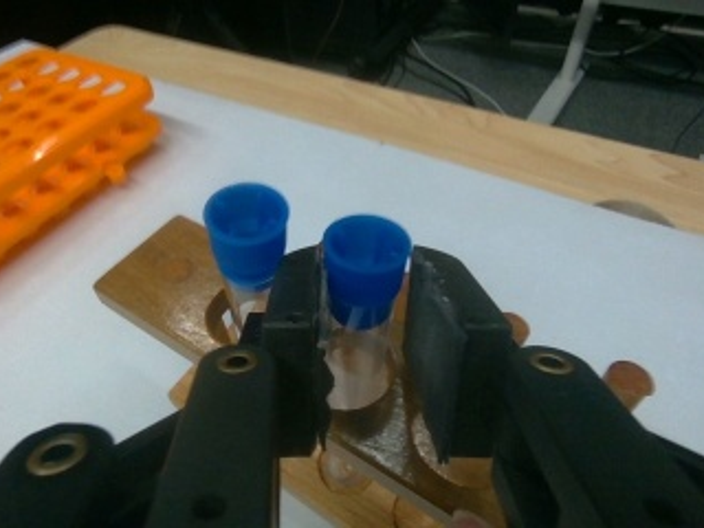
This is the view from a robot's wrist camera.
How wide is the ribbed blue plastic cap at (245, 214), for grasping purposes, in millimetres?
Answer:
14
